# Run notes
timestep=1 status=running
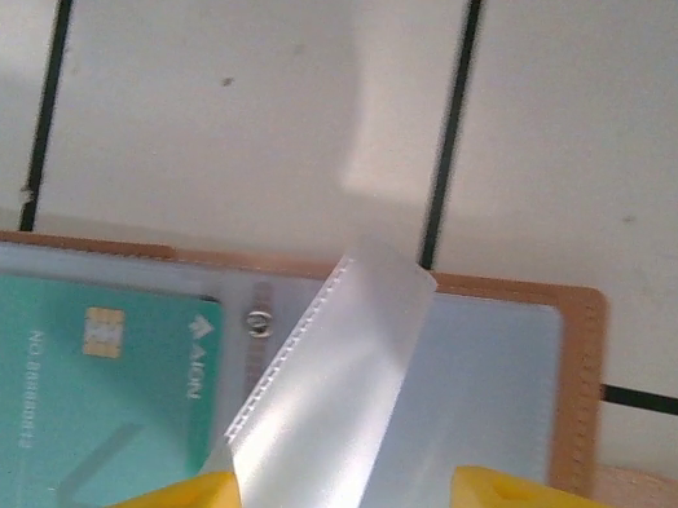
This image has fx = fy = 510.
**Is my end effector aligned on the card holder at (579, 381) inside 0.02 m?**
No.

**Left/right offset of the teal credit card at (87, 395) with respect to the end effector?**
0.058 m to the left.

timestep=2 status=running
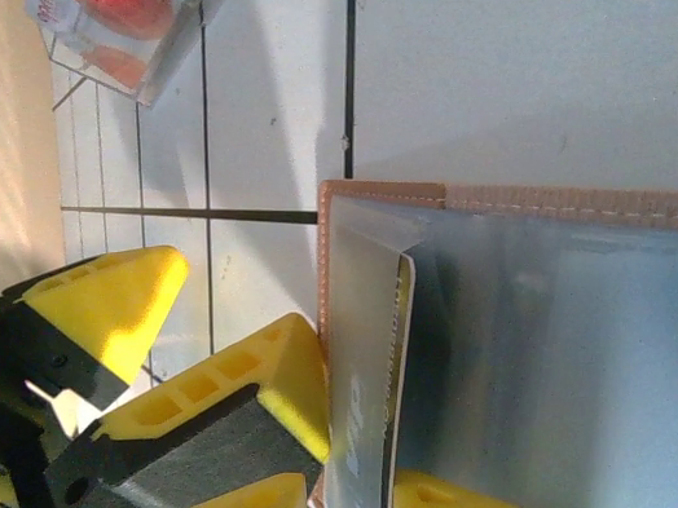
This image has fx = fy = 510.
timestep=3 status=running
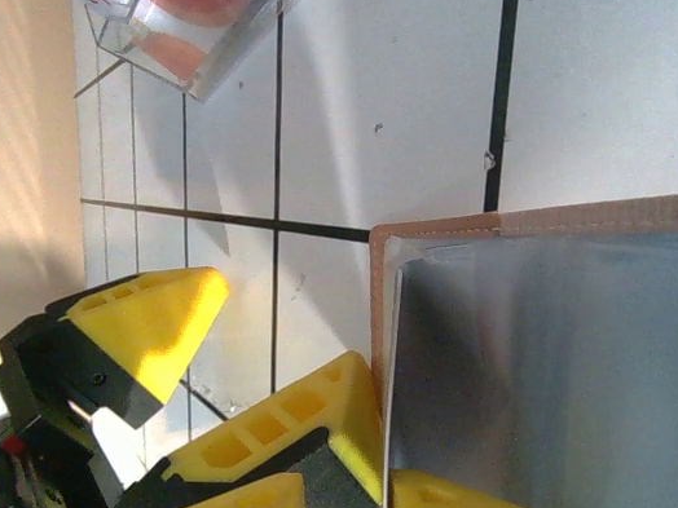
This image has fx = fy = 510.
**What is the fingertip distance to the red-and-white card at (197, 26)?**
0.189 m.

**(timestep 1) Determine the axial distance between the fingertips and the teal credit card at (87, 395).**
0.027 m.

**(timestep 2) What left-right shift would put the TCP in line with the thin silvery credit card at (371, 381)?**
0.006 m to the right.

